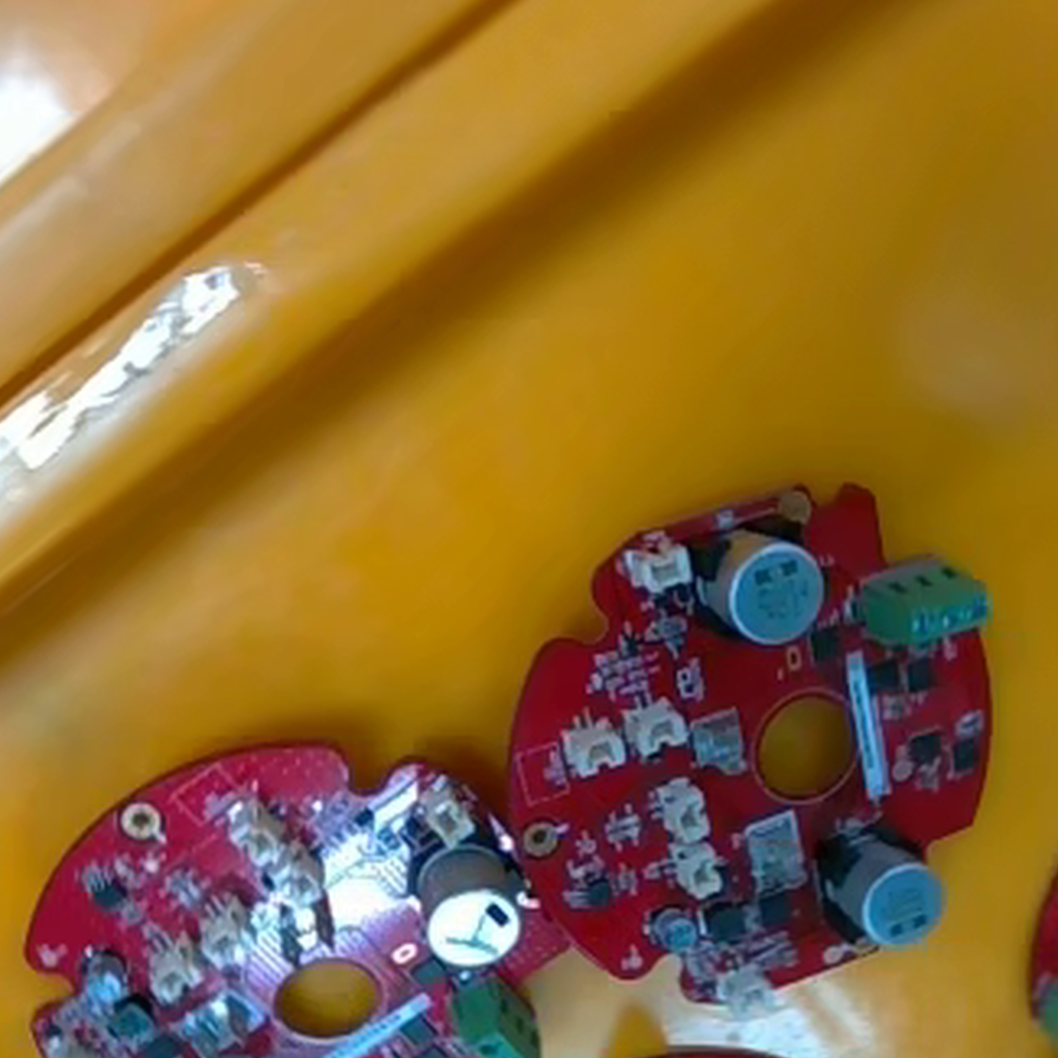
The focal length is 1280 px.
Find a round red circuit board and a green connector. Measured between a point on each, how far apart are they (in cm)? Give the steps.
Round red circuit board: pixel (278, 861), depth ≈ 21.1 cm
Green connector: pixel (922, 600), depth ≈ 21.0 cm
Gap in the image plane ≈ 11.4 cm
Depth gap = 21.1 - 21.0 = 0.1 cm
Straight-line distance = √(gap in the image plane² + depth gap²) = √(11.4² + 0.1²) = 11.4 cm
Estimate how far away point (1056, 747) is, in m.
0.239
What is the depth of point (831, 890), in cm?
23.0
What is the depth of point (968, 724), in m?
0.232
